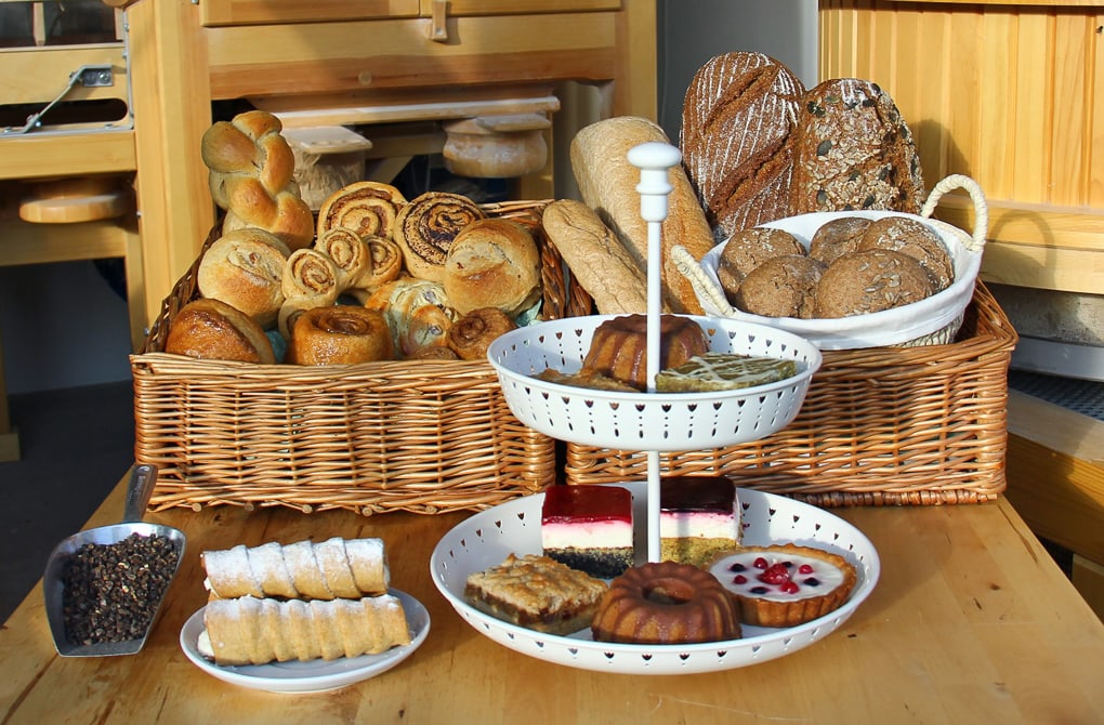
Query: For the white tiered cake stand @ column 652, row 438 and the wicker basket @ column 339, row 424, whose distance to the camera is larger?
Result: The wicker basket.
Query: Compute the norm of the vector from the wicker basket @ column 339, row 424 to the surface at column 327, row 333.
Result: 0.11 metres.
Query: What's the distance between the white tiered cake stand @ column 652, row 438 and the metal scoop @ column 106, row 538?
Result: 0.46 metres.
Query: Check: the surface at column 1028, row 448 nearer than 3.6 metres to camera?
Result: Yep.
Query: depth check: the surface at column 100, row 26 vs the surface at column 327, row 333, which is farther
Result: The surface at column 100, row 26.
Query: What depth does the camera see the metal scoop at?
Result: 1.39 metres.
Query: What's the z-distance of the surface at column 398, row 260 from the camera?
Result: 1.78 metres.
